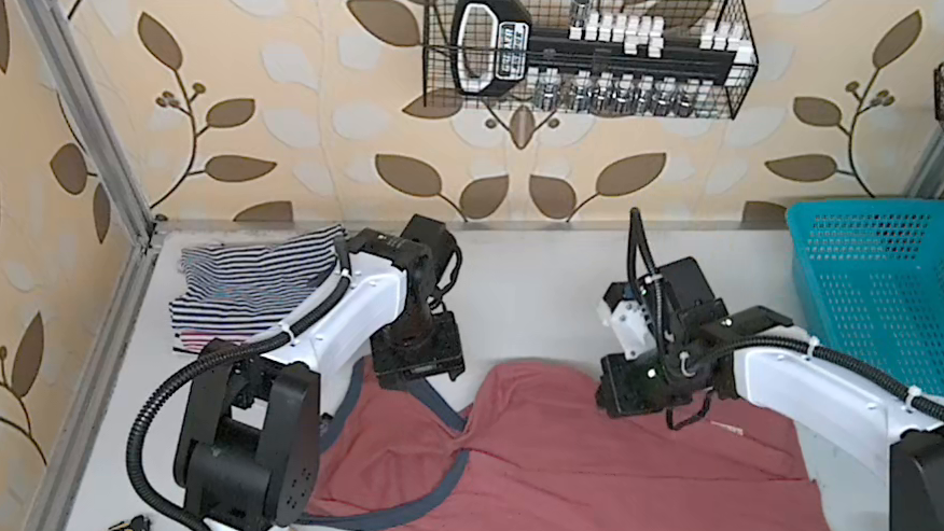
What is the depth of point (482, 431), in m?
0.988
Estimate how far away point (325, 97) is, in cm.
108.6
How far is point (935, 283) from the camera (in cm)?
113.7
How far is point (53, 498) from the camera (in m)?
1.001
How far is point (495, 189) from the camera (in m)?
1.214
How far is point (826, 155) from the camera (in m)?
1.166
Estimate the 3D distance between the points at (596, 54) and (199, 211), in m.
0.701
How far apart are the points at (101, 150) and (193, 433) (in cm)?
69.8
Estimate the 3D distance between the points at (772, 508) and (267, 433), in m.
0.642
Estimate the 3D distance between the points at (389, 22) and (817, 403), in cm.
67.6
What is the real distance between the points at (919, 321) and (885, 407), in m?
0.657
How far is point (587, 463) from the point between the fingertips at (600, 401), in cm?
8.4
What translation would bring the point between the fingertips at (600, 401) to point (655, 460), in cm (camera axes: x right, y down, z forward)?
7.2, 7.6, 2.9
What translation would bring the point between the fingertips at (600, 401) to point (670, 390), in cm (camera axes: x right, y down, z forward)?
4.7, -2.8, -14.6
